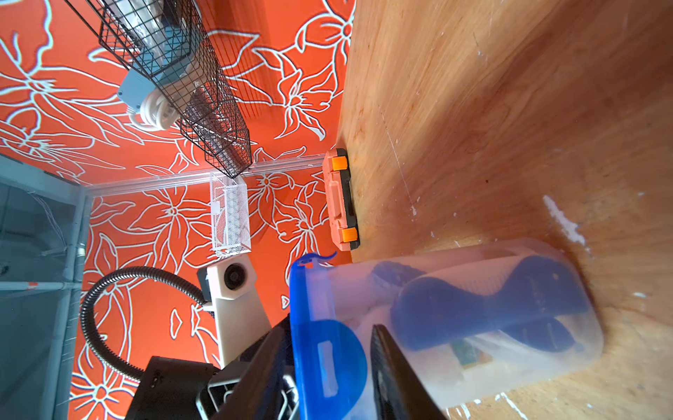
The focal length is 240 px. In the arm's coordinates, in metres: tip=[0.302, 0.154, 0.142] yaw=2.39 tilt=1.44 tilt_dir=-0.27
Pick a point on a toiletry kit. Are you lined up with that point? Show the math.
Toiletry kit: pixel (484, 308)
Where the gripper would land if lowered vertically: (338, 337)
Offset right in the image ≈ -0.002 m
Offset up in the image ≈ -0.009 m, ignoring height (the point only appears above the landing spot because of the viewpoint)
Image right, in the arm's axes = (cos(yaw), sin(yaw)) = (cos(2.39), sin(2.39)) = (-0.731, 0.683)
Image up, in the arm's axes = (-sin(yaw), cos(yaw)) = (-0.683, -0.731)
Move = offset right × image right + offset up × image up = -0.002 × (-0.731, 0.683) + (-0.009) × (-0.683, -0.731) = (0.008, 0.005) m
New position = tip + move = (0.302, 0.154) + (0.008, 0.005) = (0.310, 0.159) m
Distance to move = √(0.008² + 0.005²) = 0.009 m
Lined up (within 0.02 m)? 0.009 < 0.02, so yes
